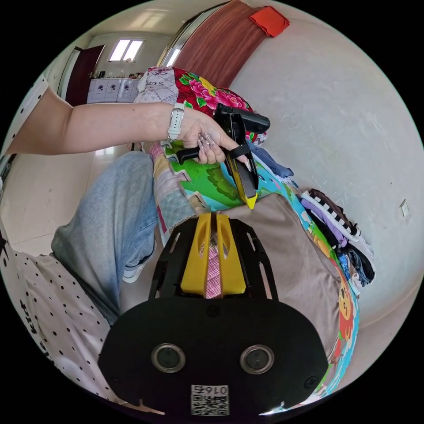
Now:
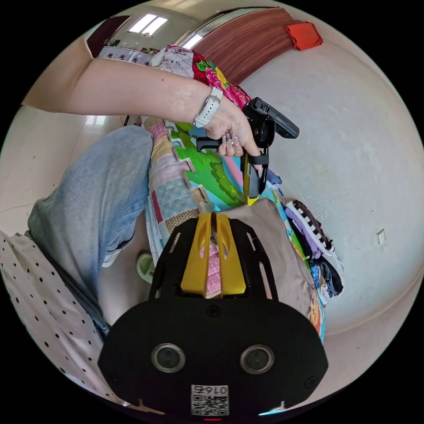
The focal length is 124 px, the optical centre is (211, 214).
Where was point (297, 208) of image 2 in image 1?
[313, 197]
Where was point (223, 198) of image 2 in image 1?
[222, 200]
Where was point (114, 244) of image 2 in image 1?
[135, 260]
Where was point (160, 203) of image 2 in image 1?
[163, 215]
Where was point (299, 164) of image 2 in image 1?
[307, 151]
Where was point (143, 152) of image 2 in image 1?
[145, 172]
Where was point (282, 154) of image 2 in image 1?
[287, 145]
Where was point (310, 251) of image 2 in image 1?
[335, 240]
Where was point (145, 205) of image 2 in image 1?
[157, 220]
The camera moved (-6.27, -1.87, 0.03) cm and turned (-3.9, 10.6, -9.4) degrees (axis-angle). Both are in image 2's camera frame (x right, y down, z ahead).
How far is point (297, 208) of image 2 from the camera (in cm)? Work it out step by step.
Match in image 1: (313, 197)
Lens distortion: too large to triangulate
Estimated depth ~ 89.9 cm
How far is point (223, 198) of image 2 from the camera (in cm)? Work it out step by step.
Match in image 1: (222, 200)
Lens distortion: small
Corrected for the turn = (222, 200) rotated by (3.9, -10.6, 9.4) degrees = (202, 192)
Shift in x = 202 - 223 = -21 px
Pixels from centre = 202 - 211 = -9 px
Depth = (focal length * move right - pixels from centre * move ahead) / shift = (124 * (-6.27) - (-9) * 0.03) / (-21) = (-777.48 - (-0.27)) / (-21) = -777.21 / (-21) = 37.0 cm
